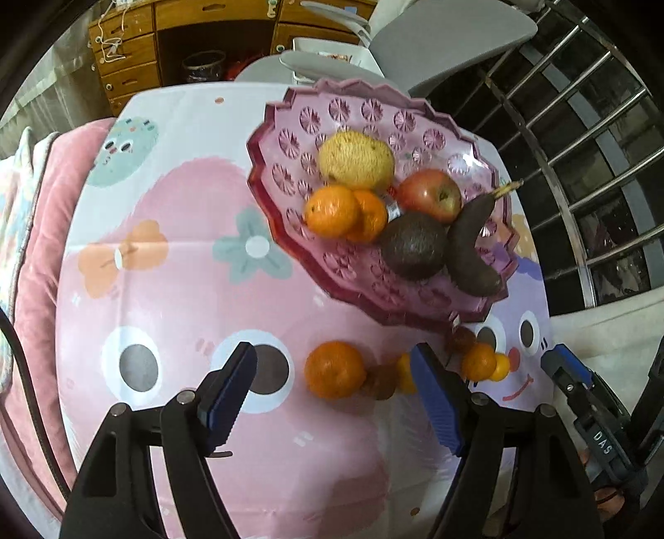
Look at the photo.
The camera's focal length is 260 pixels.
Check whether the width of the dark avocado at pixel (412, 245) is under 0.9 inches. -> No.
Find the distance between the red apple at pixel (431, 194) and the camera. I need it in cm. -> 21.2 centimetres.
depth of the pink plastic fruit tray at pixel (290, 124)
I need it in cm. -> 19.8 centimetres.
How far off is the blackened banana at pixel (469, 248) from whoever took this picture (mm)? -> 199 millimetres.
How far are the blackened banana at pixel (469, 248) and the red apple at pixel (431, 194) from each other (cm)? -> 6.0 centimetres.
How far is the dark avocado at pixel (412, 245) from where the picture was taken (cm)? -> 17.4 centimetres.
